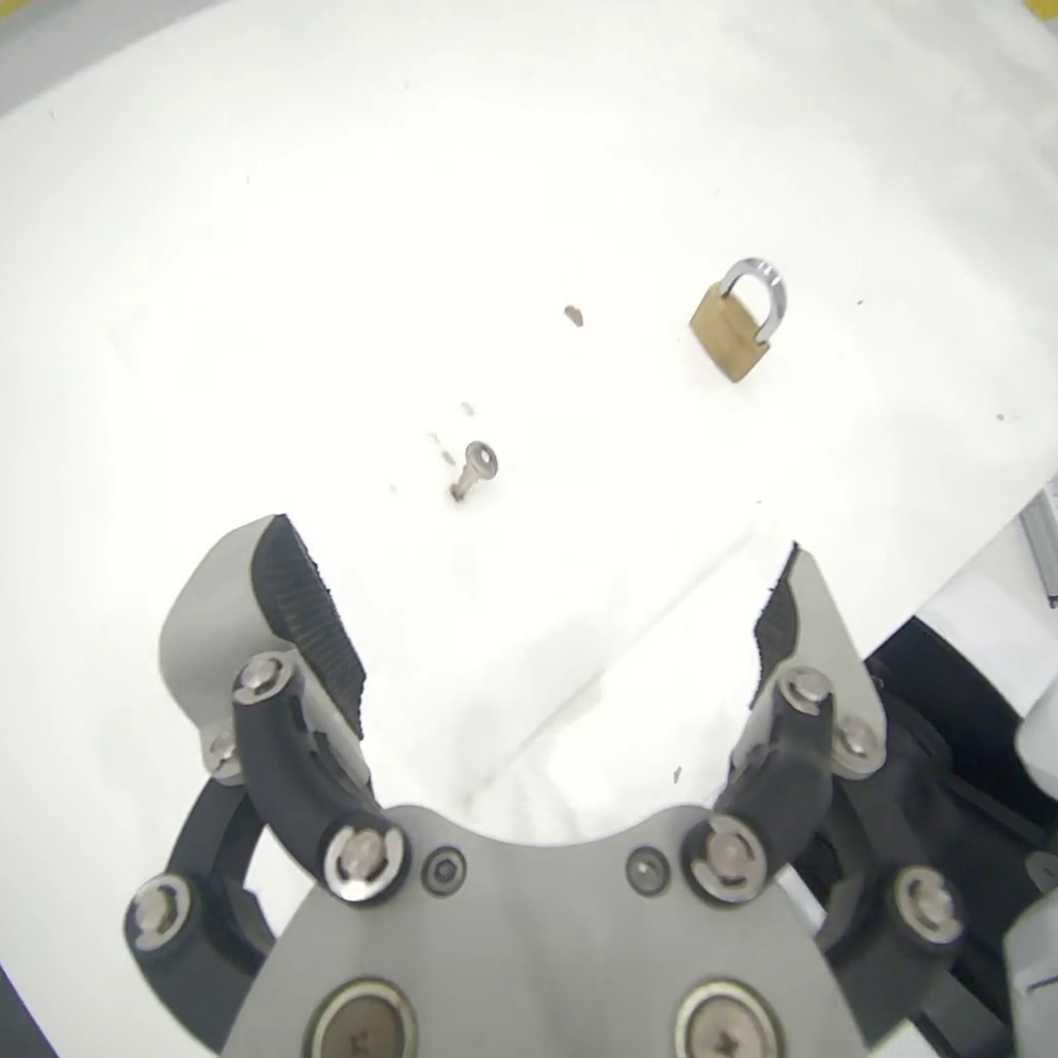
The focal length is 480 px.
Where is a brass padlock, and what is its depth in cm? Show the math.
Pixel: (723, 325)
Endpoints: (713, 284), (768, 340)
Apparent size = √((768 - 713)² + (340 - 284)²) = 78 px
Actual size ≈ 4.1 cm
Depth = focal length · actual size / apparent size = 480 · 4.1 / 78 = 25.2 cm
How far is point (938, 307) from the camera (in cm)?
29.4
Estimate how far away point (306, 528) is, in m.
0.24
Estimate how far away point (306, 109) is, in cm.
27.8
